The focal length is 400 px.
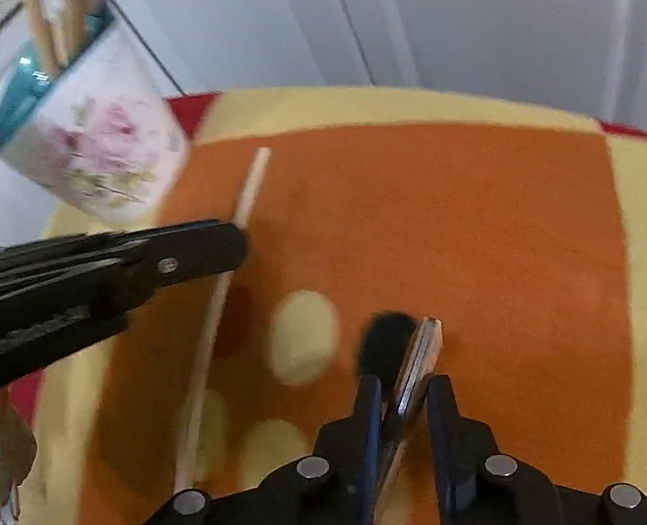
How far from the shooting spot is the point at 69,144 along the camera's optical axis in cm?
19.8

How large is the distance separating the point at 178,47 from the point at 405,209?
0.72m

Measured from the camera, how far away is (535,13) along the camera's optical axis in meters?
0.36

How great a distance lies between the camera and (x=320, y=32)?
0.54 m

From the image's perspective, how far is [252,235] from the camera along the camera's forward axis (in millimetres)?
212

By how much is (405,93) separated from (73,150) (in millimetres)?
201

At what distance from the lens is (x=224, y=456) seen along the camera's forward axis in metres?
0.16

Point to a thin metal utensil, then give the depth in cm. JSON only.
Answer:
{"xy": [422, 353], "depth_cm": 12.7}

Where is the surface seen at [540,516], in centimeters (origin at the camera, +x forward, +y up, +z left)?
(5.4, -4.6, -3.7)

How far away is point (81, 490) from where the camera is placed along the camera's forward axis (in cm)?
18.4

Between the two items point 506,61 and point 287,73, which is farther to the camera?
point 287,73

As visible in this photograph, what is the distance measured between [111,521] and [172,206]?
197 millimetres

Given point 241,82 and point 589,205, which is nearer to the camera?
point 589,205

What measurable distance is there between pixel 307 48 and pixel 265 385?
1.863 ft

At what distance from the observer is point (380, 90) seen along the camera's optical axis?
230 mm

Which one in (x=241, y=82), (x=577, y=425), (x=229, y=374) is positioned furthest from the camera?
(x=241, y=82)

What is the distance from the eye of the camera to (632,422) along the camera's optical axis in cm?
10.2

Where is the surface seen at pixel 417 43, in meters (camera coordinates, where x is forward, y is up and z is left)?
(0.487, 0.304, -0.116)
